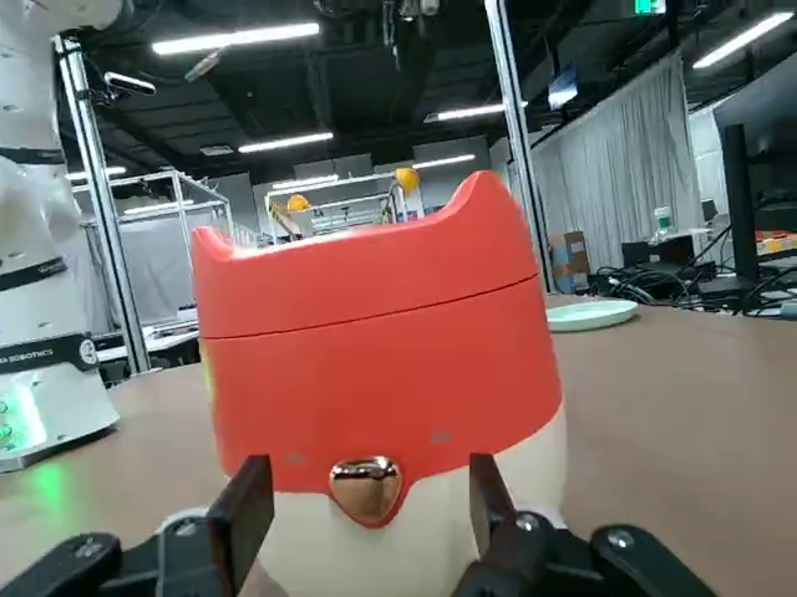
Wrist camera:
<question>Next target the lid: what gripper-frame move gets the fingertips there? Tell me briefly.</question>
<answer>Roughly 1 mm left, 59 mm up and 22 mm forward.</answer>
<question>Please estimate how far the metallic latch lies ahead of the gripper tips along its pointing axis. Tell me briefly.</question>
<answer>About 12 mm, forward only.</answer>
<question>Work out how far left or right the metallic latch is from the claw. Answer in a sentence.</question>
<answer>My estimate is 3 mm left.</answer>
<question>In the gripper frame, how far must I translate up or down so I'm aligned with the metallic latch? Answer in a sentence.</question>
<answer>I'd say 13 mm down.</answer>
